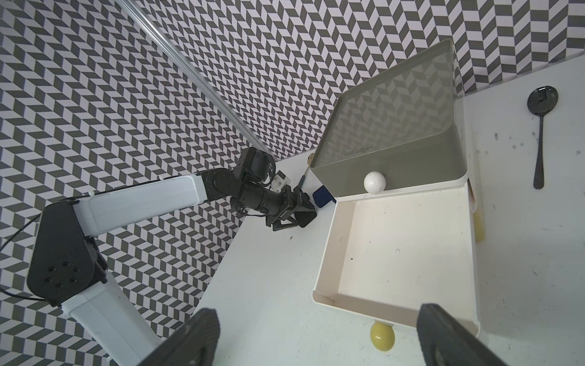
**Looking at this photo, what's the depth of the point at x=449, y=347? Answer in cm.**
6.6

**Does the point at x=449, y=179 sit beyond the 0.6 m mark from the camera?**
no

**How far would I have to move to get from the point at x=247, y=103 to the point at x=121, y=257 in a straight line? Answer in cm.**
60.1

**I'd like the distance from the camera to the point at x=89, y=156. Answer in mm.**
620

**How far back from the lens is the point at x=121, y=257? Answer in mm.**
635

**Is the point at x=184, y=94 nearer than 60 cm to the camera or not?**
no

